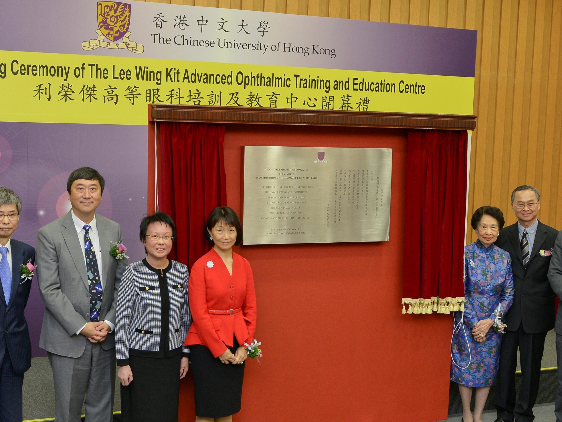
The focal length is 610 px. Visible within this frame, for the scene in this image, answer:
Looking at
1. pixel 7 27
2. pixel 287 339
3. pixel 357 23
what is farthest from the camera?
pixel 357 23

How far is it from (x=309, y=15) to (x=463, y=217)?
2376 millimetres

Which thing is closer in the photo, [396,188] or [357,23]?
[396,188]

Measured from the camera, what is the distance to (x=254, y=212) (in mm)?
3505

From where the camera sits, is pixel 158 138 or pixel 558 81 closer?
pixel 158 138

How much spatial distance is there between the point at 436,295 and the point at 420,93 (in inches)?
92.3

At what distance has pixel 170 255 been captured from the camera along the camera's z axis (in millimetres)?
3348

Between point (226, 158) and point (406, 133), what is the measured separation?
1.18m

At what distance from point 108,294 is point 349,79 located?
3.09m

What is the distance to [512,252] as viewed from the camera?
416 cm

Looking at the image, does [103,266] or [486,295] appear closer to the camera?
[103,266]

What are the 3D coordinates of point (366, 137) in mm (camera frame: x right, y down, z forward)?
(522, -450, 3779)

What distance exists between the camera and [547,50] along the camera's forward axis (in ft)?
20.3

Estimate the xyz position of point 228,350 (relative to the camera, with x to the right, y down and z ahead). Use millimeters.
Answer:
(-281, 740, 3198)

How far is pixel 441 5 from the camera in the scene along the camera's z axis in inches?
229

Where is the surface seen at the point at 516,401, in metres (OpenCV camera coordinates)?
(1.68, 1.36, 4.41)

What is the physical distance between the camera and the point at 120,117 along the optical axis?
4.67 m

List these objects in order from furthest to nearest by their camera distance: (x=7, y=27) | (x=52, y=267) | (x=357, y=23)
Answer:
(x=357, y=23) > (x=7, y=27) > (x=52, y=267)

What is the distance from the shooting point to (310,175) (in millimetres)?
3605

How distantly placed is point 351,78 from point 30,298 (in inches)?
127

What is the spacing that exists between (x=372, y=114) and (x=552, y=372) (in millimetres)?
2614

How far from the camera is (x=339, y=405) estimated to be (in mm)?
3839

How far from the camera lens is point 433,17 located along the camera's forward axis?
5.78 meters
